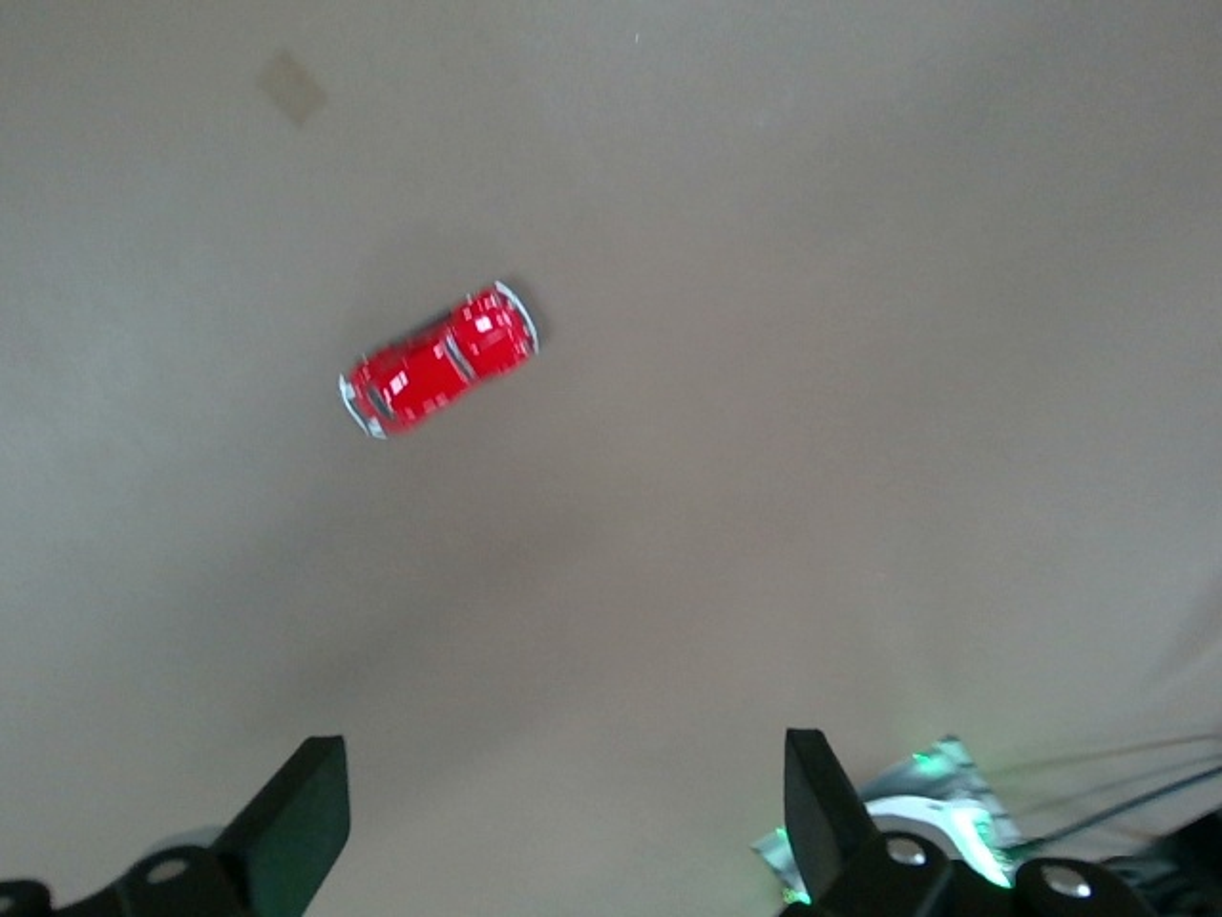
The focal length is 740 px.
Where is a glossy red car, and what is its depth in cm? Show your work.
Pixel: (401, 383)
Edges: (352, 413), (527, 311)
Span in pixels = √((527 − 352)² + (413 − 311)²) = 203 px
Physical span ≈ 11.9 cm
Distance from the camera = focal length × physical span ÷ span in pixels = 740 × 11.9 ÷ 203 = 43.4 cm
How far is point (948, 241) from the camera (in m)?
0.438
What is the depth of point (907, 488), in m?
0.503
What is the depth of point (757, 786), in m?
0.599
